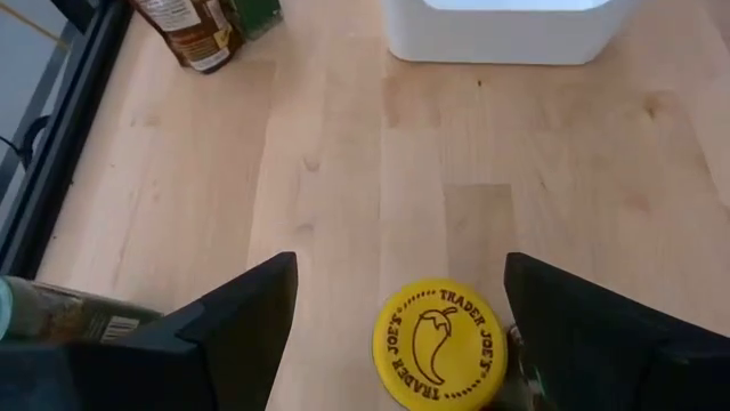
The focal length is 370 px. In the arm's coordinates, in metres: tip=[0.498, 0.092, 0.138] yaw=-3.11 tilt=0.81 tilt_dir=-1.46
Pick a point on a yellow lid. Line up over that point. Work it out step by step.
Yellow lid: pixel (439, 346)
Going straight down, the gripper lands at: (402, 298)
Gap right in the image ≈ 0.012 m
Gap up in the image ≈ -0.016 m
Image right, in the arm's axes = (cos(yaw), sin(yaw)) = (cos(-3.11), sin(-3.11)) = (-1.000, -0.032)
Image up, in the arm's axes = (-sin(yaw), cos(yaw)) = (0.032, -1.000)
Move = gap right * image right + gap up * image up = 0.012 * (-1.000, -0.032) + (-0.016) * (0.032, -1.000) = (-0.013, 0.016) m
Goal = tip + move = (0.498, 0.092) + (-0.013, 0.016) = (0.485, 0.108) m
Distance to move = sqrt((-0.013)^2 + 0.016^2) = 0.021 m
Lined up to begin with (within 0.02 m)? 0.021 >= 0.02, so no
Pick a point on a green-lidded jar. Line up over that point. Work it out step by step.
Green-lidded jar: pixel (49, 313)
Going straight down, the gripper lands at: (402, 298)
Gap right in the image ≈ -0.158 m
Gap up in the image ≈ 0.000 m
Image right, in the arm's axes = (cos(yaw), sin(yaw)) = (cos(-3.11), sin(-3.11)) = (-1.000, -0.032)
Image up, in the arm's axes = (-sin(yaw), cos(yaw)) = (0.032, -1.000)
Move = gap right * image right + gap up * image up = -0.158 * (-1.000, -0.032) + 0.000 * (0.032, -1.000) = (0.158, 0.005) m
Goal = tip + move = (0.498, 0.092) + (0.158, 0.005) = (0.656, 0.097) m
Distance to move = sqrt(0.158^2 + 0.005^2) = 0.158 m
Lined up to begin with (within 0.02 m)? 0.158 >= 0.02, so no
